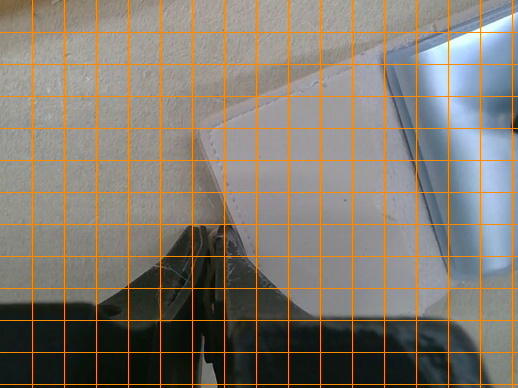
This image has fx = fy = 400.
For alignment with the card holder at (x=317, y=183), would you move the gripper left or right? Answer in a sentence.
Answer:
To grasp the card holder at (x=317, y=183), the jaws have to slide right.
